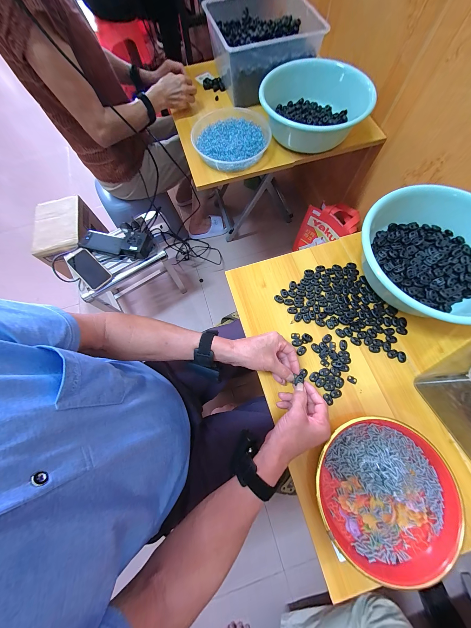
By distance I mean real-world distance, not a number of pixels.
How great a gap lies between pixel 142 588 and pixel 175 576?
0.04 metres

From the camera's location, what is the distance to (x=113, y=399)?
275 millimetres

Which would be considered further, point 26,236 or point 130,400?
point 26,236

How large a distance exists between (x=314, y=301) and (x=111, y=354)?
0.41 metres

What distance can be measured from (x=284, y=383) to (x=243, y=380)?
48.9cm

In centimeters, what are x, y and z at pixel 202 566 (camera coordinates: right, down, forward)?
(-4.2, 32.0, 26.8)

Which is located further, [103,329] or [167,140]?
[167,140]

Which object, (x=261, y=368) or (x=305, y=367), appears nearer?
(x=261, y=368)

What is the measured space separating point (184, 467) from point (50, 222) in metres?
0.90

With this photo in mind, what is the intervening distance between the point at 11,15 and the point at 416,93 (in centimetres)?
77.8

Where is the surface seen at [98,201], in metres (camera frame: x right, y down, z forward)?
(-0.827, -0.679, 1.277)

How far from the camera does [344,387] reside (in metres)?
0.41

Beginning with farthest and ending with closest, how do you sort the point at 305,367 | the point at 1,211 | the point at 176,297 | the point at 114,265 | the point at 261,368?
the point at 1,211, the point at 176,297, the point at 114,265, the point at 305,367, the point at 261,368

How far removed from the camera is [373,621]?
0.49 m

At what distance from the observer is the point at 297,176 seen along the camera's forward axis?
0.97m

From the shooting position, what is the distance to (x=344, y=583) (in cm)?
32.3

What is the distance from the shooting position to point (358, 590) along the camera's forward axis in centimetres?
31.8

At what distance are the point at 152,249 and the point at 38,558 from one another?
70.5cm

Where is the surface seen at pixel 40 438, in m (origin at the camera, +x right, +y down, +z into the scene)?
(-0.167, 0.106, 0.181)

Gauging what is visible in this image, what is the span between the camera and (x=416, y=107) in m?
0.50

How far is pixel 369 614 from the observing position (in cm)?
50.8

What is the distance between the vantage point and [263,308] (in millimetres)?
474

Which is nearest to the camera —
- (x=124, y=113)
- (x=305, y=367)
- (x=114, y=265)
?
(x=305, y=367)
